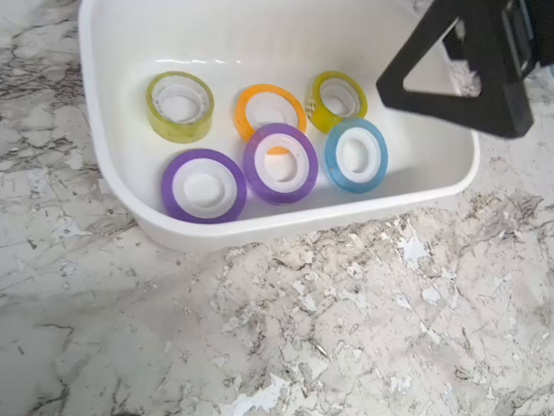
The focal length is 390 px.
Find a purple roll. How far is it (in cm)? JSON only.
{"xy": [274, 189], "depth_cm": 26.7}
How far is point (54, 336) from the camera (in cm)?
20.0
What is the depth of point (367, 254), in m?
0.288
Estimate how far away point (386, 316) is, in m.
0.276
